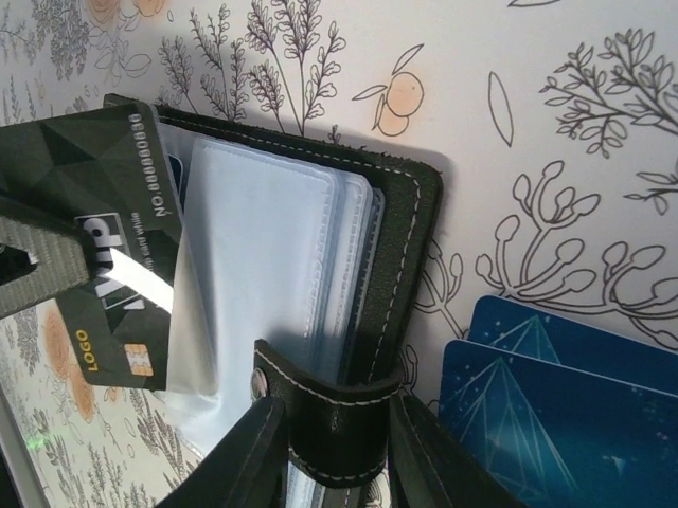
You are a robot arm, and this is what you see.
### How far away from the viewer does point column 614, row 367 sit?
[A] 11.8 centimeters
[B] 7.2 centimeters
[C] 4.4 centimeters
[B]

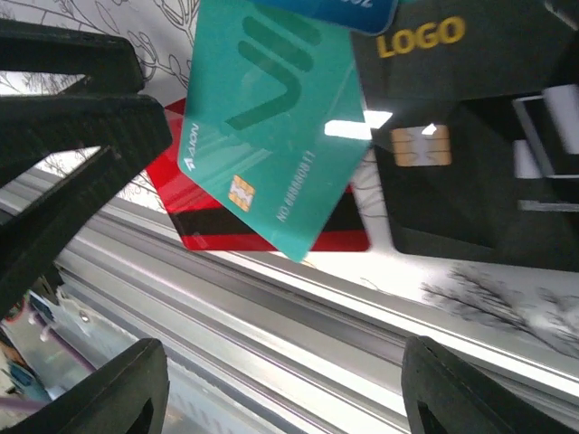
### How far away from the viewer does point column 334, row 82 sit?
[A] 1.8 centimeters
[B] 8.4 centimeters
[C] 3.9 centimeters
[B]

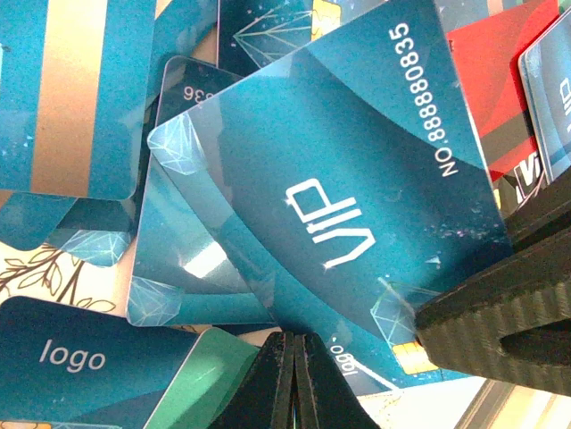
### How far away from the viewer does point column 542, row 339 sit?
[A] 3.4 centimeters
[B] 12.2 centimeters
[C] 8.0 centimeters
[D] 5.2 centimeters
[C]

